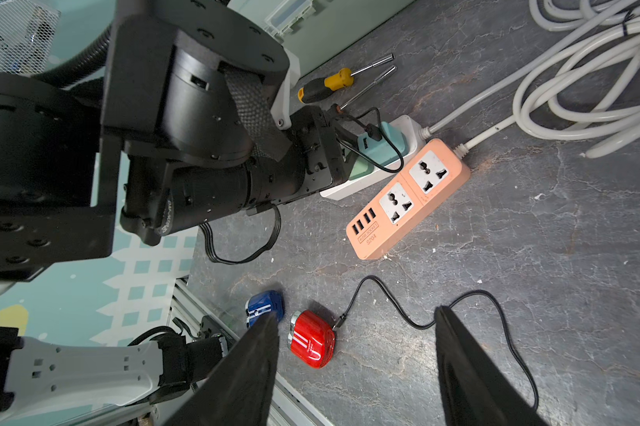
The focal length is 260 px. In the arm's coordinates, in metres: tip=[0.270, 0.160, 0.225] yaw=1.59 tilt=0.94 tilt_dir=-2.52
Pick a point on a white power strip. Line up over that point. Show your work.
White power strip: at (404, 122)
Where the gripper would land: (487, 289)
Offset right in the picture ≈ -0.064 m
Offset up in the picture ≈ 0.173 m
Picture right, in the arm's axes = (cos(yaw), sin(yaw)) = (cos(1.59), sin(1.59)) = (-0.019, 1.000)
Picture up, in the arm's axes = (-sin(yaw), cos(yaw)) = (-1.000, -0.019)
Move = offset right × picture right + offset up × picture up = -0.064 × (-0.019, 1.000) + 0.173 × (-1.000, -0.019) = (-0.172, -0.067) m
Target = tip + move = (0.270, 0.160) + (-0.172, -0.067) = (0.098, 0.093) m
Length of the move = √((-0.172)² + (-0.067)²) = 0.185 m
Lined up to begin with (within 0.02 m)? 0.185 ≥ 0.02, so no
